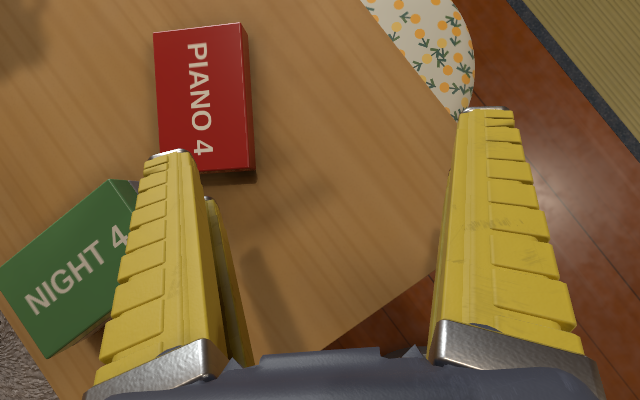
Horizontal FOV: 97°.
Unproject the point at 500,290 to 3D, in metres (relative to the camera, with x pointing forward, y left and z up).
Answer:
(0.061, -0.038, -0.019)

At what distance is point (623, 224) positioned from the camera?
2.781ft

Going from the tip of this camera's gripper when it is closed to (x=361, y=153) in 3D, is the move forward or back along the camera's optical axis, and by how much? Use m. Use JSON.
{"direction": "forward", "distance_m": 0.075}

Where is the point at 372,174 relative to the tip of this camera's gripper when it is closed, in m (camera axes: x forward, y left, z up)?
(0.075, -0.038, 0.003)

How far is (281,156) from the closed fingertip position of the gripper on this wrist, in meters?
0.089

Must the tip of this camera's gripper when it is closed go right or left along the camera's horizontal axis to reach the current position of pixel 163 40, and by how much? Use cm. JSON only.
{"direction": "left", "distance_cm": 12.1}

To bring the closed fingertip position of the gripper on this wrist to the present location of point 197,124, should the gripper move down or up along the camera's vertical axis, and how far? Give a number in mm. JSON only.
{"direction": "up", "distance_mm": 40}

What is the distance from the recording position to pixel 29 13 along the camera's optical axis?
0.246m

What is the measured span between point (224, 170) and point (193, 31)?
10.7cm

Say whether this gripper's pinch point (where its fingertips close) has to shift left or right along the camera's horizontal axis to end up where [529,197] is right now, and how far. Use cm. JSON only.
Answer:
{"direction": "right", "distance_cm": 5.5}

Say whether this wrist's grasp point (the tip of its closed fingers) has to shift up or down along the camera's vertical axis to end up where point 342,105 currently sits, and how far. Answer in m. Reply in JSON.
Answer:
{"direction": "up", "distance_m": 0.056}

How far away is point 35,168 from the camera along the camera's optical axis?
0.806 ft

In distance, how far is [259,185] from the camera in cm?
22.9

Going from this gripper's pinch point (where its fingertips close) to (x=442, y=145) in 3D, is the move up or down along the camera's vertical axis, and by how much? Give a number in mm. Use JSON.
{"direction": "up", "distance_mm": 24}

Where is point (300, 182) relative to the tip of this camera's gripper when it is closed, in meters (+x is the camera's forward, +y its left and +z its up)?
(0.080, 0.018, -0.003)

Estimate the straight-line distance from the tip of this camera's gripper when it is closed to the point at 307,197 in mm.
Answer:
82

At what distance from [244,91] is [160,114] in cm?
6.7

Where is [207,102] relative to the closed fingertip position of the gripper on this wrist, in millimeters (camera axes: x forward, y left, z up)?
(69, 87, 56)

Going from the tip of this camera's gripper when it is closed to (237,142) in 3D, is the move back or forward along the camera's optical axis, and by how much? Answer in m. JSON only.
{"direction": "forward", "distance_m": 0.067}

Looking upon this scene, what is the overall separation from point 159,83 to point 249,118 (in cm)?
7.3
